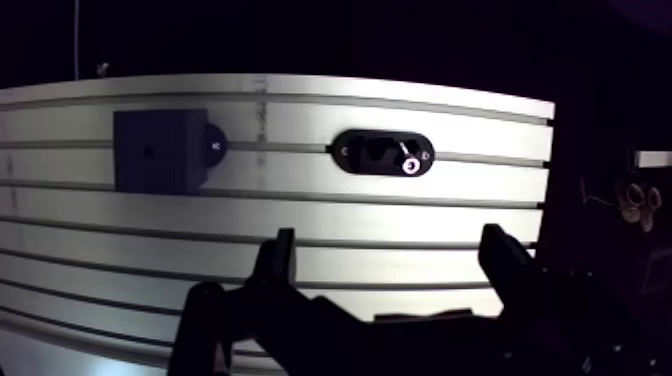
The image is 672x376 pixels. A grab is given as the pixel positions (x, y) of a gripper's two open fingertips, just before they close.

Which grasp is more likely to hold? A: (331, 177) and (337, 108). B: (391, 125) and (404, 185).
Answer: B

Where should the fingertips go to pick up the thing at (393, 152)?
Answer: [[387, 191], [391, 120]]

